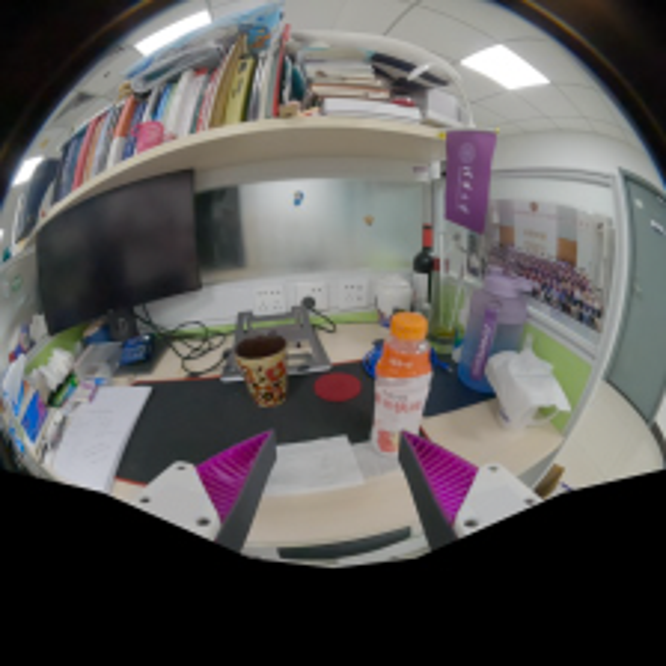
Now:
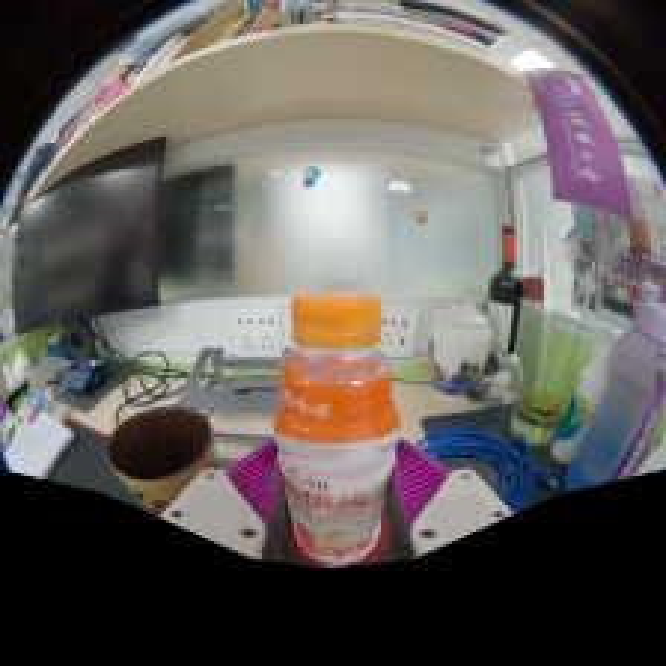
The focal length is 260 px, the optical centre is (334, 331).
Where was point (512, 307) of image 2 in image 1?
[427, 275]
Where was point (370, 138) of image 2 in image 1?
[336, 169]
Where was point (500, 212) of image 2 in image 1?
[425, 211]
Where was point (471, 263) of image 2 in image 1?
[402, 246]
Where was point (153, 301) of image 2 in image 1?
[197, 286]
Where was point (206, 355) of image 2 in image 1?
[242, 317]
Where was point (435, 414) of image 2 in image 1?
[379, 338]
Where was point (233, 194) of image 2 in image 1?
[246, 210]
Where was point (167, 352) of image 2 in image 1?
[203, 320]
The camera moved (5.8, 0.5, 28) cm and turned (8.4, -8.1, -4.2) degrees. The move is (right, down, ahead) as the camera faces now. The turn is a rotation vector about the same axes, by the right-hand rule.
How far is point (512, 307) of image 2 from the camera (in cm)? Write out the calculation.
In image 1: (427, 275)
Lens distortion: too large to triangulate
Estimated depth ≈ 34.9 cm
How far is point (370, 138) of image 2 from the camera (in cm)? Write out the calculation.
In image 1: (336, 169)
Lens distortion: too large to triangulate
Estimated depth ≈ 35.1 cm
